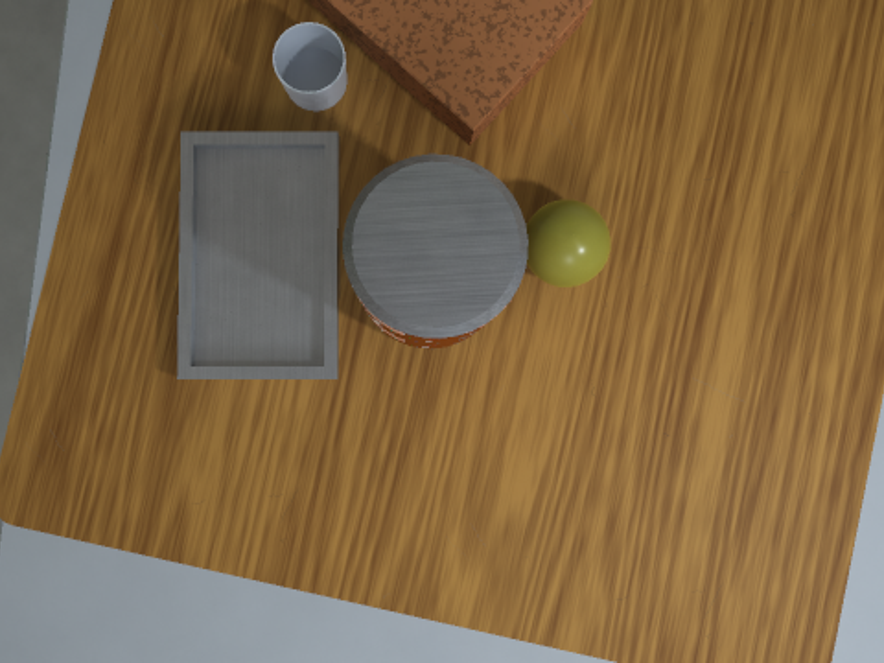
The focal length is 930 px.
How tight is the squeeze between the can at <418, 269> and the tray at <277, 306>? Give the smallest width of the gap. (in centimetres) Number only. 0.9
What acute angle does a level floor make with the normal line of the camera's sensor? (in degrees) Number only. 86
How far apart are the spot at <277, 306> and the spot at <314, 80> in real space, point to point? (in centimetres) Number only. 11.8
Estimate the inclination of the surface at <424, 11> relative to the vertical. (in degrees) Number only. 90
